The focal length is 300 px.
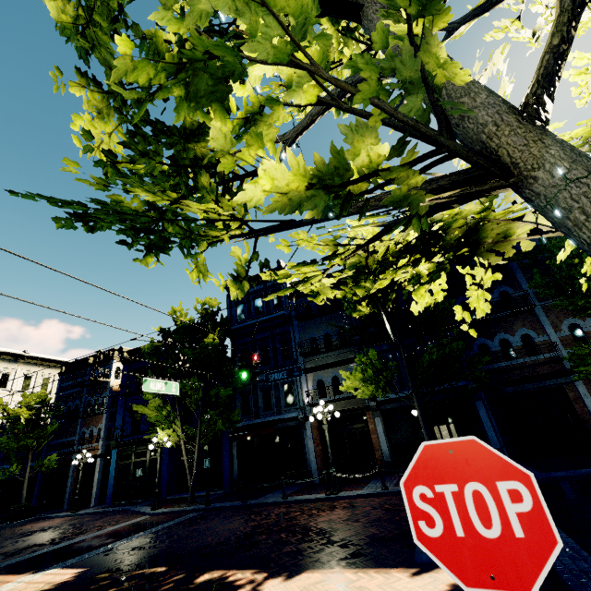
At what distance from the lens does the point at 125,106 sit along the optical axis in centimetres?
223

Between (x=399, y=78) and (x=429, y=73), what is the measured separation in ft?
0.36

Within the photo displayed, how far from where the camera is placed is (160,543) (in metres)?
9.31

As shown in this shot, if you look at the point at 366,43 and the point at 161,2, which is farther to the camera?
the point at 366,43

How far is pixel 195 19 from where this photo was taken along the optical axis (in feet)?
3.32

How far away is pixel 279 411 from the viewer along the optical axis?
18609mm

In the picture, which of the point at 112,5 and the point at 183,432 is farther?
the point at 183,432

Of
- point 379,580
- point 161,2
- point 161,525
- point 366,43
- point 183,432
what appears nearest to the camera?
point 161,2

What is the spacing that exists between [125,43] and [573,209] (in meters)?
1.62

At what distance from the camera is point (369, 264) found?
2676mm

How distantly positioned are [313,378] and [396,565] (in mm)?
13385

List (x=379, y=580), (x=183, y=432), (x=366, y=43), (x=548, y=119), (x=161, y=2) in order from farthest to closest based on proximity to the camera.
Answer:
(x=183, y=432) > (x=379, y=580) > (x=366, y=43) > (x=548, y=119) > (x=161, y=2)

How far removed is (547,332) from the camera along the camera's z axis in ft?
47.9

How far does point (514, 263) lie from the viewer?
16250mm

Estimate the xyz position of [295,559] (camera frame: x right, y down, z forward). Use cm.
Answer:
(-1, 571, 640)

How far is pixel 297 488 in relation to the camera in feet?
49.8

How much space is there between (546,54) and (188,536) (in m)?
13.0

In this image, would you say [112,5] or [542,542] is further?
[112,5]

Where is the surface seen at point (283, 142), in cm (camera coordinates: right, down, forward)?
(-8, -112, 216)

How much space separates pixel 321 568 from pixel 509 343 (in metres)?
14.5

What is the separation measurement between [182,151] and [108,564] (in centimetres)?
1093

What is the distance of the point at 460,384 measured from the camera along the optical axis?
14.9 metres

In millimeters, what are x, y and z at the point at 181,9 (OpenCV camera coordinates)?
(-701, -1758, 1817)
